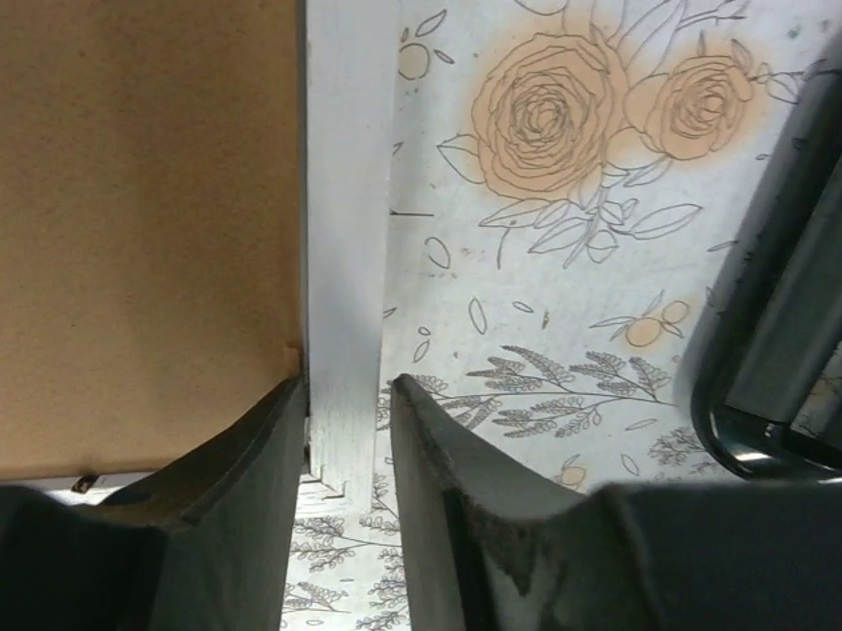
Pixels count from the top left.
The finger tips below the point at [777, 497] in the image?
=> No.
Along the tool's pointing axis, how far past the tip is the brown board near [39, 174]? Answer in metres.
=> 0.017 metres.
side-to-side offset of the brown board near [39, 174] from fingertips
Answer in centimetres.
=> Left by 6.3 centimetres.
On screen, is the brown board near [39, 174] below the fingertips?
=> No.
